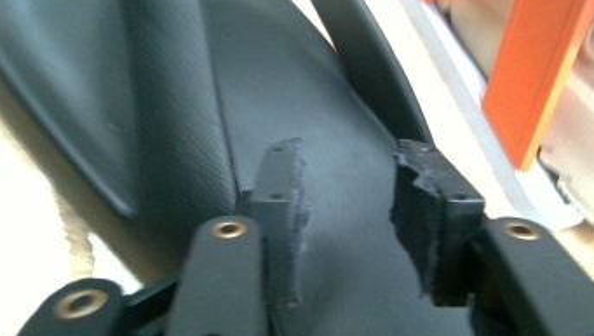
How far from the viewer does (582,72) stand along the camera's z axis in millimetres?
158

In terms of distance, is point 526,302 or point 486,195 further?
point 486,195

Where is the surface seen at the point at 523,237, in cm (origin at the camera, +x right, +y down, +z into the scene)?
(4.2, 1.3, 6.7)

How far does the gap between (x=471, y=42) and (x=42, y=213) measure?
0.681ft

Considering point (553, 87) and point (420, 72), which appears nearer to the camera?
point (553, 87)

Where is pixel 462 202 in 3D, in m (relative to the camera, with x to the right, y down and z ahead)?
(0.033, 0.007, 0.074)

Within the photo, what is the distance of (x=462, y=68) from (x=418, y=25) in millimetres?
38

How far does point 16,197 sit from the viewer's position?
12.4 cm

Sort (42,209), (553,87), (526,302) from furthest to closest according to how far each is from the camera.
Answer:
(553,87), (42,209), (526,302)

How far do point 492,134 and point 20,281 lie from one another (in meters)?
0.197

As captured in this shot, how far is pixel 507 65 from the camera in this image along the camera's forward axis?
0.167 m

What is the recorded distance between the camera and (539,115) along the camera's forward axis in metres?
0.158

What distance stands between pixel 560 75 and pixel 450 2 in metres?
0.079

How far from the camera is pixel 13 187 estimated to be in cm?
12.4

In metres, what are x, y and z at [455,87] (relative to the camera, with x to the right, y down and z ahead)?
(0.084, -0.043, 0.196)

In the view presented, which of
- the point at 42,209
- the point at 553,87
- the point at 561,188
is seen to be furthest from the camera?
the point at 561,188

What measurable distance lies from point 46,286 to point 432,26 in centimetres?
20.7

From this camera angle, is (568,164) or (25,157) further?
(568,164)

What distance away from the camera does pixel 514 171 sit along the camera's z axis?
174 millimetres

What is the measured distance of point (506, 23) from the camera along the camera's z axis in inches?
6.92

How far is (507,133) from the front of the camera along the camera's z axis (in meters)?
0.173

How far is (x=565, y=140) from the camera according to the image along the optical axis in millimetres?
169

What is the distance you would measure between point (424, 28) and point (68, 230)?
0.194m
